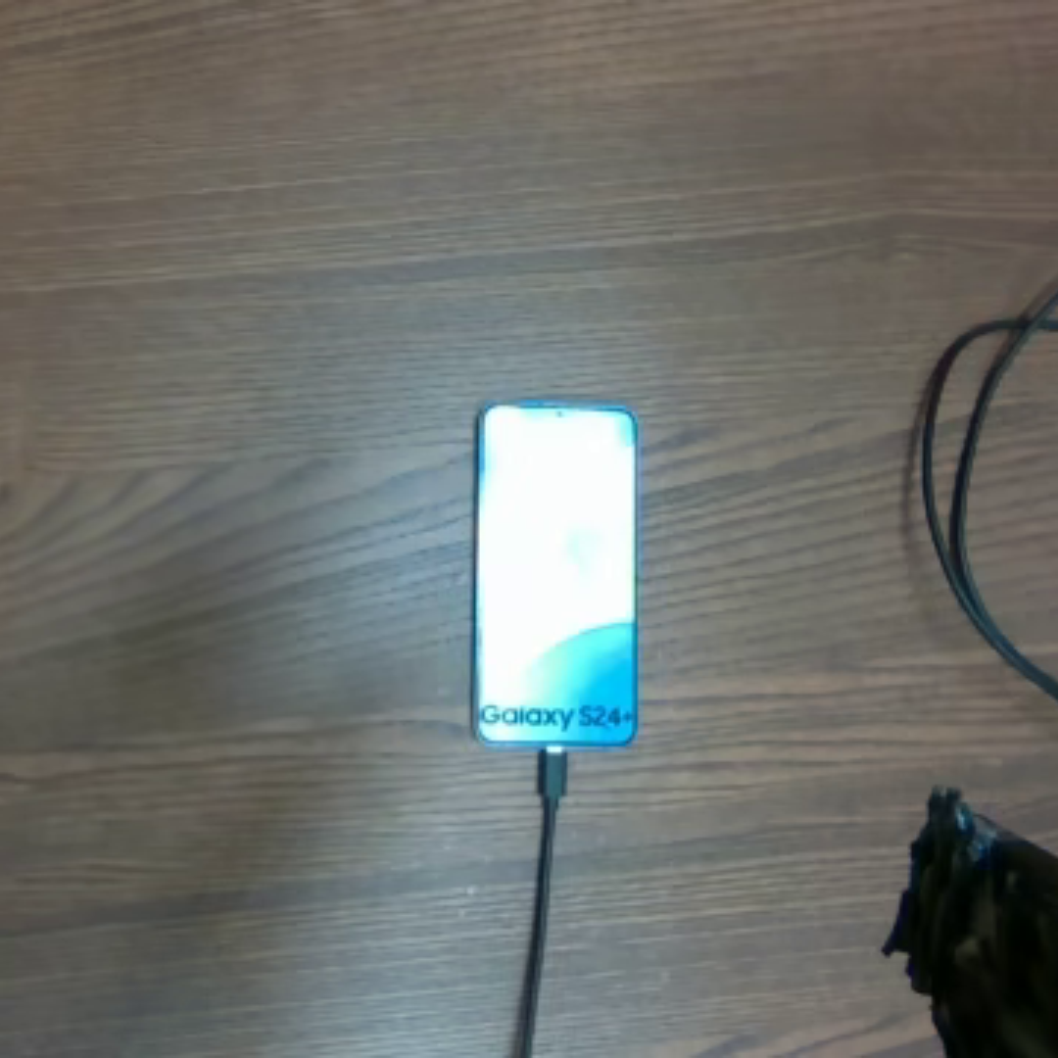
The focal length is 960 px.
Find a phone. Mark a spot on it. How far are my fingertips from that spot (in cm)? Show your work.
Where the fingertips would meet: pixel (383, 869), depth ≈ 9.5 cm
Phone: pixel (556, 451), depth ≈ 44.9 cm
Ahead = object depth - fingertip depth = 44.9 - 9.5 = 35.4 cm
Right of the fingertips ≈ 7.8 cm
Down from the fingertips ≈ -7.1 cm
Distance = √(ahead² + right² + down²) = √(35.4² + 7.8² + (-7.1)²) = 36.9 cm
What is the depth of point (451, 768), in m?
0.440
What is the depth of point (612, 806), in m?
0.444
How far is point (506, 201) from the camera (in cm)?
46.9
